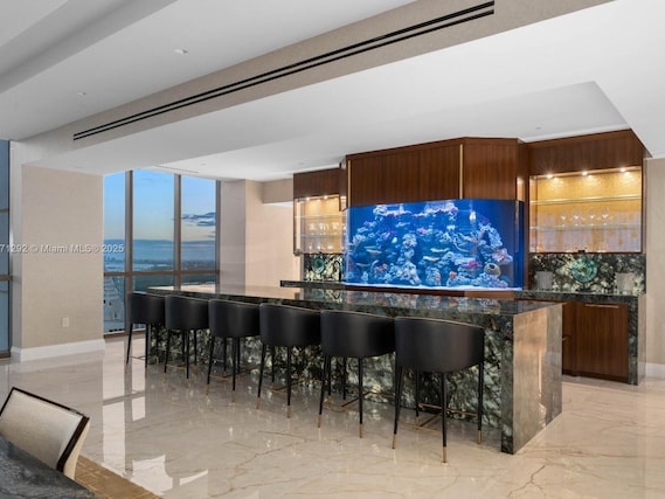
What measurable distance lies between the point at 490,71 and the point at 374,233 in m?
4.19

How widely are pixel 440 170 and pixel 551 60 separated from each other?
3345mm

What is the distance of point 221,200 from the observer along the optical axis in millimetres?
10057

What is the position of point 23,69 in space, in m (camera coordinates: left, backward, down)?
(2.57, -4.35, -1.50)

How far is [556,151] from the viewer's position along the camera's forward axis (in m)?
6.11

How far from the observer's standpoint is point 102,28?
136 inches

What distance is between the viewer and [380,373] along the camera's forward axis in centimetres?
450

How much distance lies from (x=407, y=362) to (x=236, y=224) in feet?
22.6

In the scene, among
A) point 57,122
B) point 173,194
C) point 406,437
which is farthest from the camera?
point 173,194

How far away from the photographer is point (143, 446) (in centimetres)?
359

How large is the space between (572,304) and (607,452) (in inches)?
95.8

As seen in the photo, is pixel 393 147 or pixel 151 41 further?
pixel 393 147

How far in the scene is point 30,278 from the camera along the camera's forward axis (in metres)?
6.81

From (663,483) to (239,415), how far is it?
9.91 ft

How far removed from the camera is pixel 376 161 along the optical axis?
7.04 metres

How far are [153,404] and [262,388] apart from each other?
3.29ft

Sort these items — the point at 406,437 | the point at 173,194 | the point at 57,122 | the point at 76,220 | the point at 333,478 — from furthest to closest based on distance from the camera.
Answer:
1. the point at 173,194
2. the point at 76,220
3. the point at 57,122
4. the point at 406,437
5. the point at 333,478

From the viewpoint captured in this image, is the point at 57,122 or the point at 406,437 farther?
the point at 57,122

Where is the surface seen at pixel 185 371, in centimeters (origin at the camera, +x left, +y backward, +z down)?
(165, -581, 137)

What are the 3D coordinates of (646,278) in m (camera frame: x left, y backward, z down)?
(-3.59, -5.72, 0.33)

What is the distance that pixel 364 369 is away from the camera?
181 inches

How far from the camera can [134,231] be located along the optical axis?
883cm

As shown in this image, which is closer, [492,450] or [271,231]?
[492,450]
